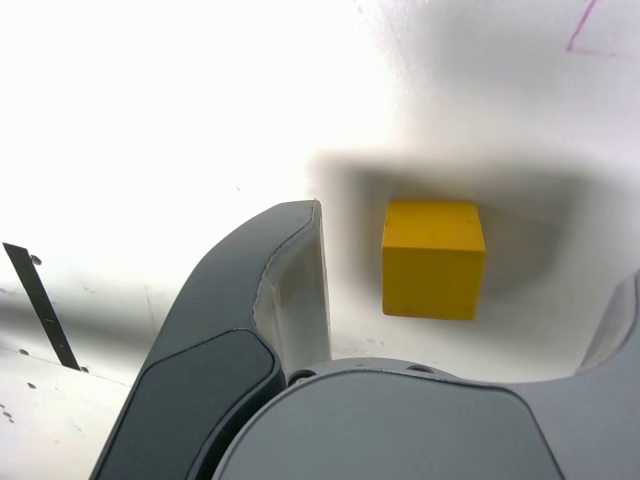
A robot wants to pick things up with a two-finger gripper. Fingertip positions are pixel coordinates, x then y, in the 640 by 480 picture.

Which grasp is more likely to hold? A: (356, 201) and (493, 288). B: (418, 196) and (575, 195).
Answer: A

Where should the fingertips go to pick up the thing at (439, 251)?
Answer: [[364, 243], [499, 248]]

